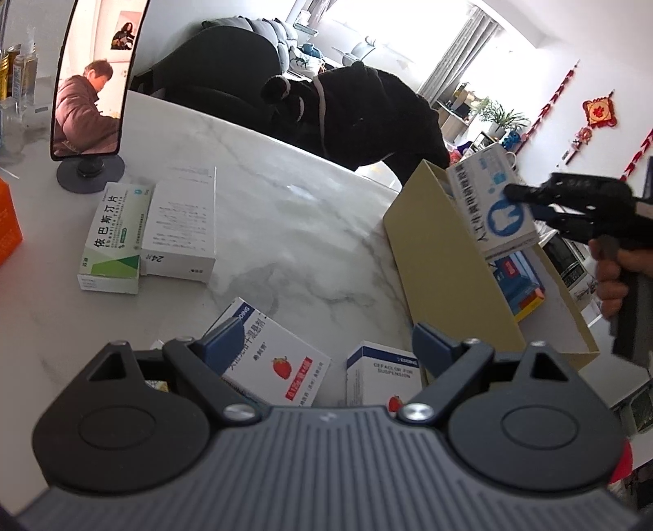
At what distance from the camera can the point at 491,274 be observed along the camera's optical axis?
0.24 meters

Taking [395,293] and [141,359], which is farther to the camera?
[395,293]

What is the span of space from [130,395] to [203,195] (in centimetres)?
24.2

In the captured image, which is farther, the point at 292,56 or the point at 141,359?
the point at 292,56

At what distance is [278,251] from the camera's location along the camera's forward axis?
0.31 meters

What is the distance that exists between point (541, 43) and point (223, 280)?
15.012ft

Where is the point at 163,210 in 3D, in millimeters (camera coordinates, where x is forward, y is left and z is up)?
(234, 141, 39)

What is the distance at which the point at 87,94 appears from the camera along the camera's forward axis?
0.583ft

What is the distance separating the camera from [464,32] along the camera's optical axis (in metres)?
3.29

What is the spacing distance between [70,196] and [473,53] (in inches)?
199.81

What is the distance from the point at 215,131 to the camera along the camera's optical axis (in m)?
0.42

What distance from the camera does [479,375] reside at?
73mm

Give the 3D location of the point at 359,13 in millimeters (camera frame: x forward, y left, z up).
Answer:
(3283, -465, 3409)

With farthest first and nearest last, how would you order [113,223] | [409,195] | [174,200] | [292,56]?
[292,56] → [409,195] → [174,200] → [113,223]

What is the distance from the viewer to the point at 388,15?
3272 millimetres

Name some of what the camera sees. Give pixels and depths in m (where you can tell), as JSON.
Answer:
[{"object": "round stand", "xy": [90, 174], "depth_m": 0.247}, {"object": "black coat", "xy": [359, 110], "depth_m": 0.913}, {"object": "white box", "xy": [181, 224], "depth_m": 0.235}, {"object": "marble table", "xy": [285, 228], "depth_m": 0.345}, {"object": "orange box", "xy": [8, 220]}, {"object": "tan box", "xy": [440, 261], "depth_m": 0.309}]

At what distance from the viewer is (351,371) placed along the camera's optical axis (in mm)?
242

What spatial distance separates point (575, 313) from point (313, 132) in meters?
0.87
